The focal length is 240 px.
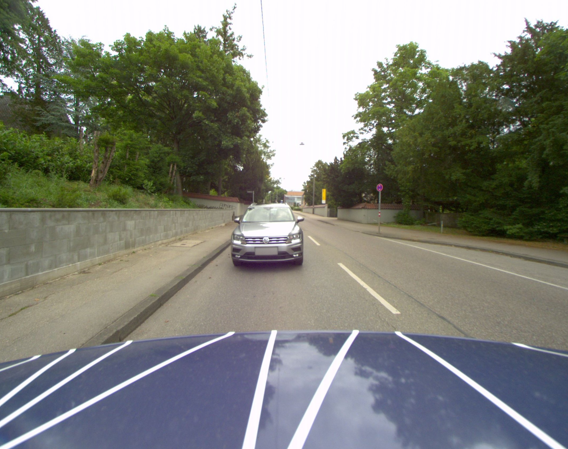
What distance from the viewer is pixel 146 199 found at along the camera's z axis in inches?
459

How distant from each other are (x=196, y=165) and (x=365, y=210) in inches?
625

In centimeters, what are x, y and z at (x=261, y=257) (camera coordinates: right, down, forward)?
(-54, 73, 551)

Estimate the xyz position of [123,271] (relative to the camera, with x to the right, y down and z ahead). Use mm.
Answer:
(-3612, 1048, 5347)

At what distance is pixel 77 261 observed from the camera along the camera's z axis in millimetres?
4646

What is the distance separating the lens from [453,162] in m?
14.5

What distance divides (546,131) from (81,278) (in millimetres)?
15040

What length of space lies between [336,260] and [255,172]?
20.0m

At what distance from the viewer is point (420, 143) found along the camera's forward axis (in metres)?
13.1

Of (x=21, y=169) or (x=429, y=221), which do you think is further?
(x=429, y=221)

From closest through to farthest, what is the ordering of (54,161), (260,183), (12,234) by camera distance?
(12,234) → (54,161) → (260,183)

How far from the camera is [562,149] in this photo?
9.59 m

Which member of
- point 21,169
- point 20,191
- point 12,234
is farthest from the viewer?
point 21,169

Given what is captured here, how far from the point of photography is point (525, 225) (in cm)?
1242

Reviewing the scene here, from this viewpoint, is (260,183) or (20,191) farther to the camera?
(260,183)

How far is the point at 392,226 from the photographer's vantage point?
21.5 metres

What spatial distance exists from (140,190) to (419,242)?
1495 centimetres

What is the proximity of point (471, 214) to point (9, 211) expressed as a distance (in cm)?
1911

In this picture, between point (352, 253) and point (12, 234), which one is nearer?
point (12, 234)

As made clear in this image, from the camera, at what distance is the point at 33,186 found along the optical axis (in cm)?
634

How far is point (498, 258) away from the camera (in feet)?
29.3

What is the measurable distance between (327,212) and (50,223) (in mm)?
39098

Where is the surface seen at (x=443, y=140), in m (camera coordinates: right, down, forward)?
(8.58, -4.56, 13.14)
